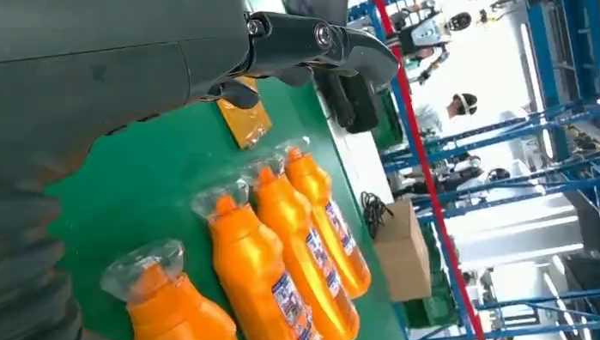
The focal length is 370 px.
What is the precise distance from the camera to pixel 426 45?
3.692 m

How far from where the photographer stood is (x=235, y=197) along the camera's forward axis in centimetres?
40.7

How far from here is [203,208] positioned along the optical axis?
0.401 meters

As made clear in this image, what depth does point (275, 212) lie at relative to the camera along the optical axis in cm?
49.2

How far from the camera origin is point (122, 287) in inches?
10.61
